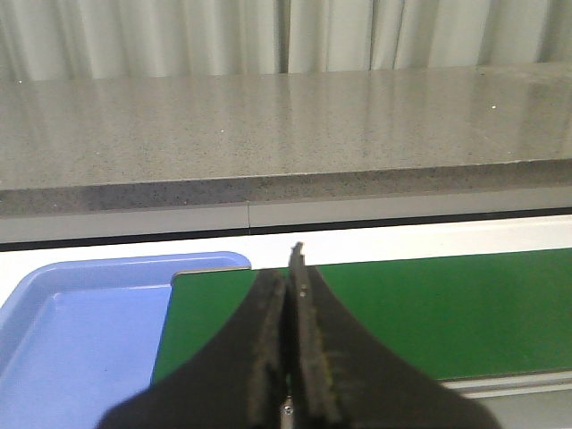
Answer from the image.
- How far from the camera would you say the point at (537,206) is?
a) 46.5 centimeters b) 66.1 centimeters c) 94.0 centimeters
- b
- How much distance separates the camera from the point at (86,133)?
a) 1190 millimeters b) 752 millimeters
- b
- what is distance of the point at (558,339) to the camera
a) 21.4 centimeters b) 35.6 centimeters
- b
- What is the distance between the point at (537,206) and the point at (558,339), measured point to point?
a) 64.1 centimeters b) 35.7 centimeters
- b
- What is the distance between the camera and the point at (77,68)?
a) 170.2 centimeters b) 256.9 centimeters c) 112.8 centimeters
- c
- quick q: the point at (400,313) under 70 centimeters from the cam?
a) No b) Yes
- b
